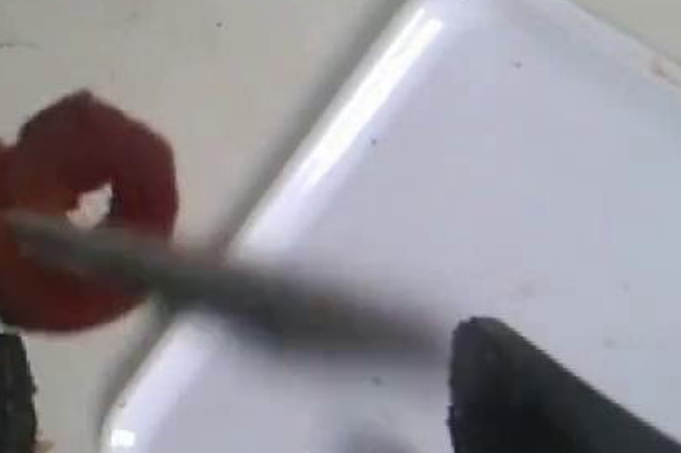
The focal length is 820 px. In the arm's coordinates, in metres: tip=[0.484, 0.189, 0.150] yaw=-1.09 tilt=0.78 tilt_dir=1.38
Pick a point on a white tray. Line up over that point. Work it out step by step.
White tray: at (513, 165)
Going straight down, the gripper lands at: (561, 317)
Offset right in the image ≈ -0.014 m
Offset up in the image ≈ 0.048 m
Image right, in the arm's axes = (cos(yaw), sin(yaw)) = (cos(-1.09), sin(-1.09)) = (0.462, -0.887)
Image up, in the arm's axes = (-sin(yaw), cos(yaw)) = (0.887, 0.462)
Move = offset right × image right + offset up × image up = -0.014 × (0.462, -0.887) + 0.048 × (0.887, 0.462) = (0.036, 0.035) m
Target = tip + move = (0.484, 0.189) + (0.036, 0.035) = (0.520, 0.224) m
Distance to move = √(0.036² + 0.035²) = 0.050 m
Lined up before the move (within 0.02 m)? 0.050 ≥ 0.02, so no
